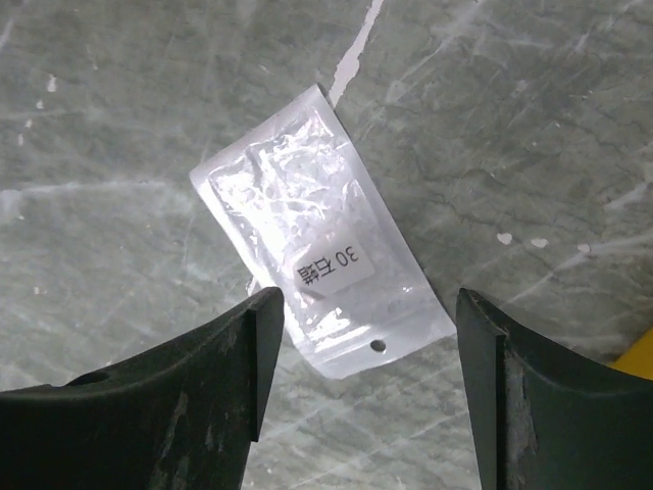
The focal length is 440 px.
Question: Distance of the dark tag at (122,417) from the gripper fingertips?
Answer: There isn't a dark tag in this view.

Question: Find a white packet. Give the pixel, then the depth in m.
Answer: (322,274), 0.16 meters

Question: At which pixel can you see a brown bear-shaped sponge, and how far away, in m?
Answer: I can't tell, because I don't see any brown bear-shaped sponge.

